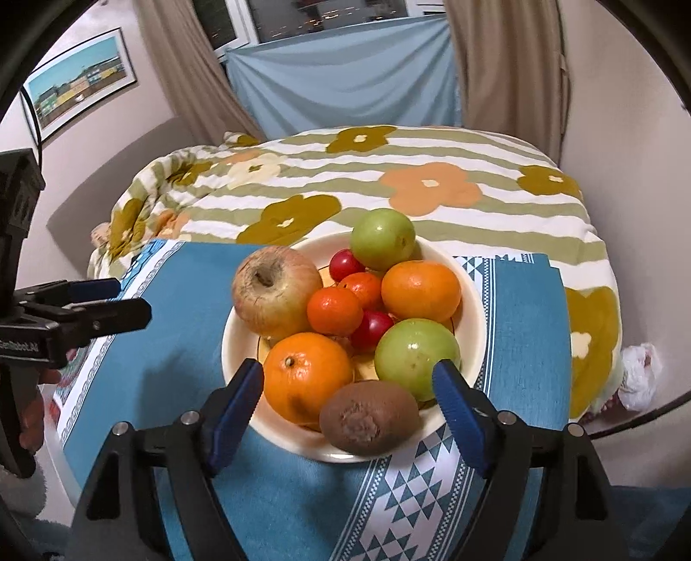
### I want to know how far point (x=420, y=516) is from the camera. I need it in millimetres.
120 mm

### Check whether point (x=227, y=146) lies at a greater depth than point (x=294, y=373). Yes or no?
yes

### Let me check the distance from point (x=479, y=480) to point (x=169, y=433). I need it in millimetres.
175 mm

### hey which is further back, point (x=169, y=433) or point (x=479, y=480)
point (x=479, y=480)

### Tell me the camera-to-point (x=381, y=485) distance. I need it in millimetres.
141 mm

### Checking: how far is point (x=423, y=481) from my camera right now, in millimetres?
136 mm

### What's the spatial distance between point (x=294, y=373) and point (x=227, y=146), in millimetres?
1768 mm

